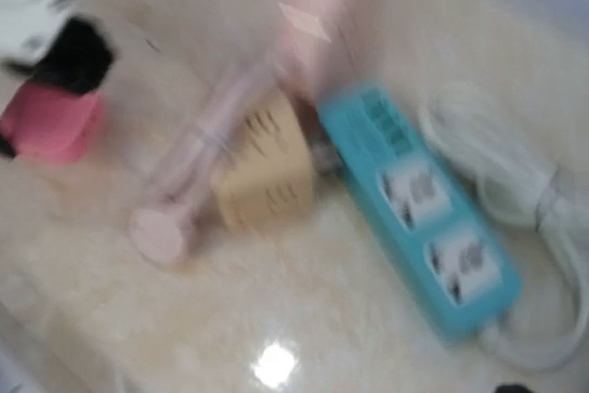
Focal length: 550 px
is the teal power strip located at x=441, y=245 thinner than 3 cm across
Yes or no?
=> no
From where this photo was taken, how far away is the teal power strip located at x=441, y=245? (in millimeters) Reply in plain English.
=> The estimated depth of the teal power strip located at x=441, y=245 from the camera is 292 mm.
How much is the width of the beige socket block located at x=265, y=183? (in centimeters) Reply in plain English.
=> The width across the beige socket block located at x=265, y=183 works out to 5.6 cm.
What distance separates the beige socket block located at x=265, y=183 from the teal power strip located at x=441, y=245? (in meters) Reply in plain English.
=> A straight line from the beige socket block located at x=265, y=183 to the teal power strip located at x=441, y=245 would be 0.104 m long.
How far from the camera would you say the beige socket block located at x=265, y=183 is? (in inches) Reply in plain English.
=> Relative to the camera, the beige socket block located at x=265, y=183 sits at a depth of 12.0 in.
